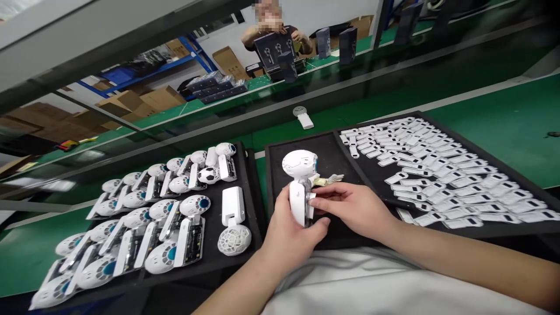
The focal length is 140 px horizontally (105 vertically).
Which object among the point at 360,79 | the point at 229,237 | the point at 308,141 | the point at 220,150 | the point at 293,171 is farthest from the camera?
the point at 360,79

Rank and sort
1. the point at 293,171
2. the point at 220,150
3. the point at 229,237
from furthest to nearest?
1. the point at 220,150
2. the point at 229,237
3. the point at 293,171

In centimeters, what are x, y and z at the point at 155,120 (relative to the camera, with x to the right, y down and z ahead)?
(-118.4, -42.4, 124.8)

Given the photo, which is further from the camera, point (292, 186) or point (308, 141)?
point (308, 141)

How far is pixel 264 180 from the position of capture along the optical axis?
1.475 ft

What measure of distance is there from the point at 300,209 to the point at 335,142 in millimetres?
341

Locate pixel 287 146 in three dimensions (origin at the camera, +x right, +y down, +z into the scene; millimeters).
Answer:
(14, -43, 522)

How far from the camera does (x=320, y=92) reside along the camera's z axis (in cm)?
88.2

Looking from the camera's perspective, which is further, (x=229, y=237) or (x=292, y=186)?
(x=229, y=237)

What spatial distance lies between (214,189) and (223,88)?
104.8cm

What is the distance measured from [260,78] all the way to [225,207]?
135.7 centimetres

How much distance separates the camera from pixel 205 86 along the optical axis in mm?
1013

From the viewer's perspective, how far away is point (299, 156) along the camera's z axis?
0.703 ft

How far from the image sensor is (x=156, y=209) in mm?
349

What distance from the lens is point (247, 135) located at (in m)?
0.707

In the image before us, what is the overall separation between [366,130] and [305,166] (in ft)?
1.284

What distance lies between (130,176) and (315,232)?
0.658 meters

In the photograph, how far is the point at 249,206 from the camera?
33.4 cm

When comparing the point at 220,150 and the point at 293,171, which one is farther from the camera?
the point at 220,150

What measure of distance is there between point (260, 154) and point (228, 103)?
88.1 centimetres

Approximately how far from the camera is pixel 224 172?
38.5cm

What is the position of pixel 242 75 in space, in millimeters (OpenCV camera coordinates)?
(-728, -1813, 2347)

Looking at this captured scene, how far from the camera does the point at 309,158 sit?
21.1 centimetres
